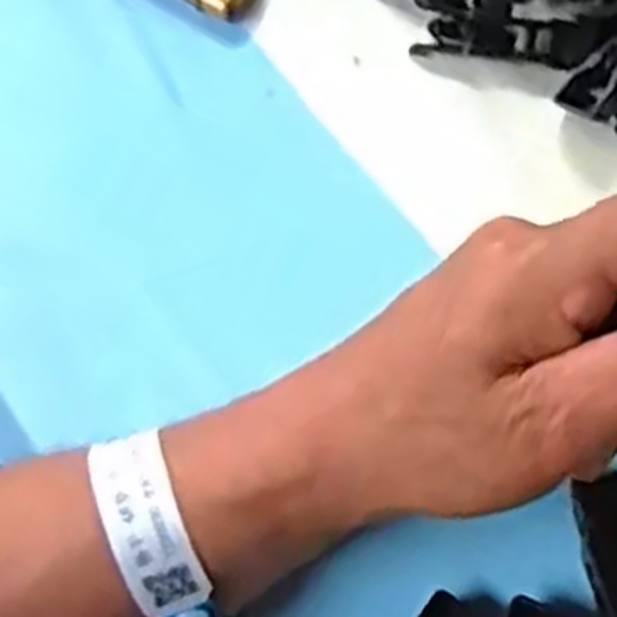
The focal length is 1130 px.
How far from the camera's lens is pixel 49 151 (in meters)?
0.428

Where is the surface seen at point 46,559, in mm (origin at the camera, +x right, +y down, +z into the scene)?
(-72, 69, 319)

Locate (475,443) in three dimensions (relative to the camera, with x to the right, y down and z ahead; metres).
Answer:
(0.043, 0.035, 0.292)

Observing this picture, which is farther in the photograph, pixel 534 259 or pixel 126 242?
pixel 126 242

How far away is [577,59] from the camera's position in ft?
1.351

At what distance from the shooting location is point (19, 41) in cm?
44.1

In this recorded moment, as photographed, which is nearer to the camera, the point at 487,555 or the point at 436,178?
the point at 487,555

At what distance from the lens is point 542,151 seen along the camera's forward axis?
40.6cm

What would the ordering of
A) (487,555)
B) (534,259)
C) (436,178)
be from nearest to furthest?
(534,259), (487,555), (436,178)

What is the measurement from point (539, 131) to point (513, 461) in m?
0.161

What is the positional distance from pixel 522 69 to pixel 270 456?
0.188 meters

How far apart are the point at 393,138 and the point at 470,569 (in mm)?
159

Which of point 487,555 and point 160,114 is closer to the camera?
point 487,555

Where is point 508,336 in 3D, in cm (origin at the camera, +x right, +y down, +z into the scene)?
(5.2, 0.7, 28.9)

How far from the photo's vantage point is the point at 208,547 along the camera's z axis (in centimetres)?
31.8

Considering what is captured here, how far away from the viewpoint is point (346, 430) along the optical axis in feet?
1.012

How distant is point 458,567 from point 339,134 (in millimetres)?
165

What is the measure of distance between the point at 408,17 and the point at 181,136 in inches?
3.84

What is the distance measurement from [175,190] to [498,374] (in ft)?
0.574

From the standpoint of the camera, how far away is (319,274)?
406 millimetres

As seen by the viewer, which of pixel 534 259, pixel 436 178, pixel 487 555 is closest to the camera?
pixel 534 259

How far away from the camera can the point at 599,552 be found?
1.121 ft

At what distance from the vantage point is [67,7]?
0.445 metres
